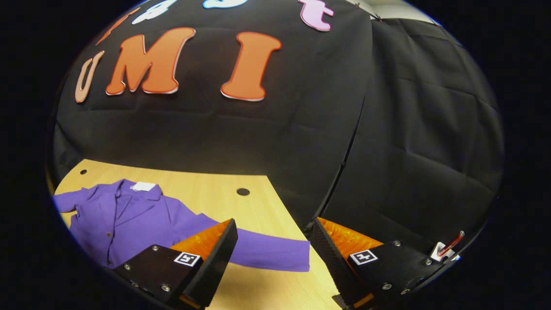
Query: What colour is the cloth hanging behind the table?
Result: Black.
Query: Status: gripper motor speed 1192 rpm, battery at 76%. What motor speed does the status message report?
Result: The reported motor speed is 1192 rpm.
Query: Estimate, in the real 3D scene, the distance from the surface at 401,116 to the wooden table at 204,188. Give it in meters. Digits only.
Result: 0.884
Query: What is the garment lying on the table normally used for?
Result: It is worn on the upper body for clothing and warmth.
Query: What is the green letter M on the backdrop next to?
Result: The M is orange, not green; it's next to an I.
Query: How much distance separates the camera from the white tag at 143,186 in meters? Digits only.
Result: 0.413
